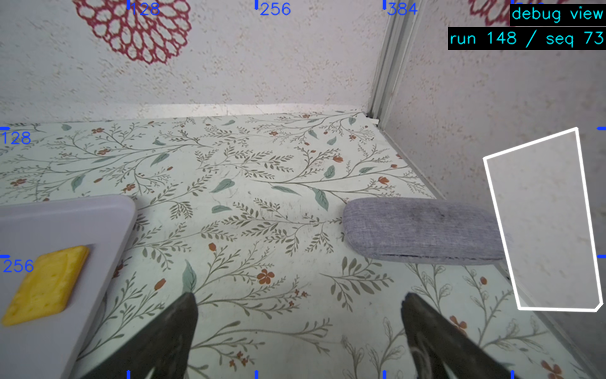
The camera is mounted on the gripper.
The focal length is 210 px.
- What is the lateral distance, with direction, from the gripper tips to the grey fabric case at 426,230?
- Close to 11.5 cm to the right.
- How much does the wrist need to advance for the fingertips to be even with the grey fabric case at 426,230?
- 9.6 cm forward.
